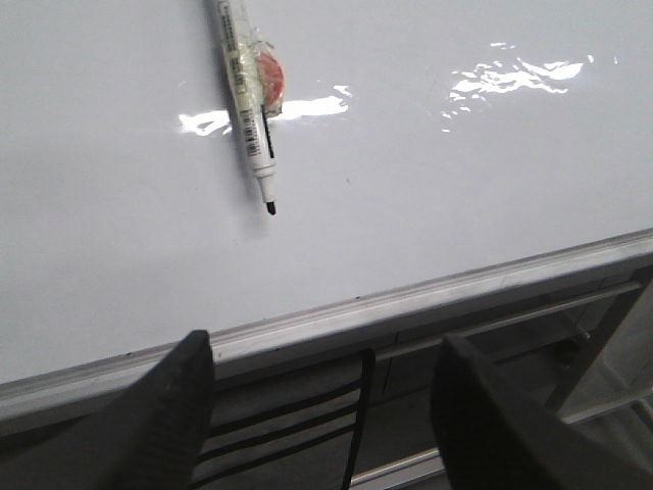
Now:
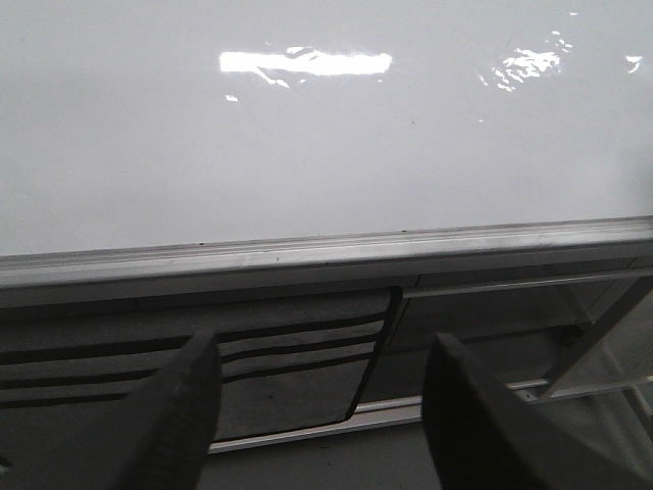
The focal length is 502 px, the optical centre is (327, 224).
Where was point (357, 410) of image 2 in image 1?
[353, 483]
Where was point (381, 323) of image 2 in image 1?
[357, 391]
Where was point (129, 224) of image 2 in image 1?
[38, 346]
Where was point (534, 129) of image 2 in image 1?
[476, 168]
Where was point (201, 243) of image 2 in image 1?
[129, 353]
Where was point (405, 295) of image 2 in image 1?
[378, 357]
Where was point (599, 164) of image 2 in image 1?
[551, 193]
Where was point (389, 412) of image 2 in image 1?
[388, 478]
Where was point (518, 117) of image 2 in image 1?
[458, 159]
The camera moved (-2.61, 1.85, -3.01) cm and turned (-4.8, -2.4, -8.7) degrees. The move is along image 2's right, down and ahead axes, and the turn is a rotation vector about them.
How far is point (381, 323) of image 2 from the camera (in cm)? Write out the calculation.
In image 1: (357, 391)
Lens distortion: small
With the camera's turn undone = (357, 391) rotated by (4.8, 2.4, 8.7) degrees = (355, 350)
Shift in y = 350 - 323 = 27 px
Pixels from centre = 350 - 224 = 126 px
Depth = (focal length * move down - pixels from centre * move ahead) / shift = (502 * 1.85 - 126 * (-3.01)) / 27 = (928.7 - (-379.26)) / 27 = 1307.96 / 27 = 48.4 cm
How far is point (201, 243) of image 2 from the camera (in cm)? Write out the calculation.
In image 1: (129, 353)
Lens distortion: small
With the camera's turn undone = (129, 353) rotated by (4.8, 2.4, 8.7) degrees = (142, 279)
Shift in x = 142 - 201 = -59 px
Pixels from centre = 142 - 327 = -185 px
Depth = (focal length * move right - pixels from centre * move ahead) / shift = (502 * (-2.61) - (-185) * (-3.01)) / (-59) = (-1310.22 - 556.85) / (-59) = -1867.07 / (-59) = 31.6 cm
